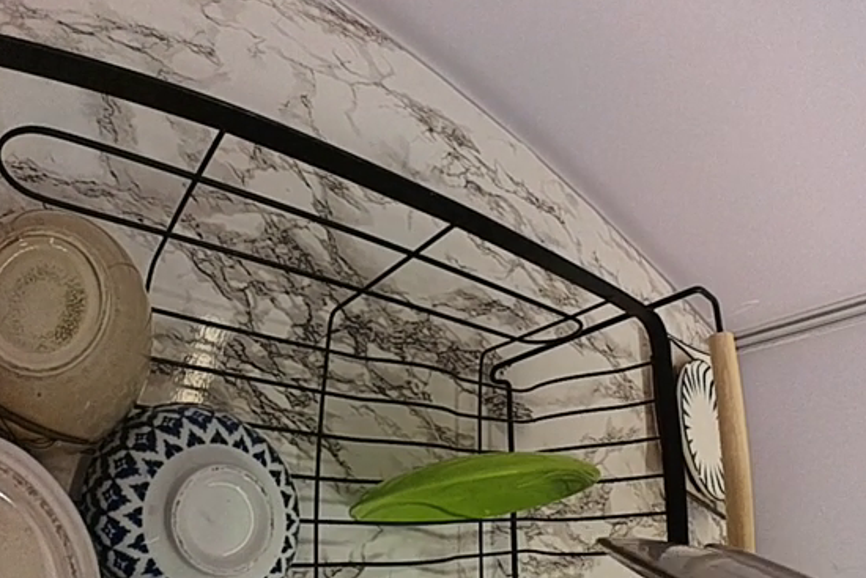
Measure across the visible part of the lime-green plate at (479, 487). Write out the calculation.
True span ≈ 13.4 cm
Edge pixels: (355, 504), (597, 470)
Span in pixels = √((597 - 355)² + (504 - 470)²) = 244 px
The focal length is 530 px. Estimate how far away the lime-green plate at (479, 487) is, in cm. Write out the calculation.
Depth = focal length × true span / span in pixels = 530 × 13.4 / 244 = 29.1 cm
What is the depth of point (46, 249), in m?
0.164
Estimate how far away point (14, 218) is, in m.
0.159
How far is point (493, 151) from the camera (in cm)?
54.5
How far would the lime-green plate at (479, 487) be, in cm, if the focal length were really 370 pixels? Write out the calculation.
Depth = focal length × true span / span in pixels = 370 × 13.4 / 244 = 20.3 cm
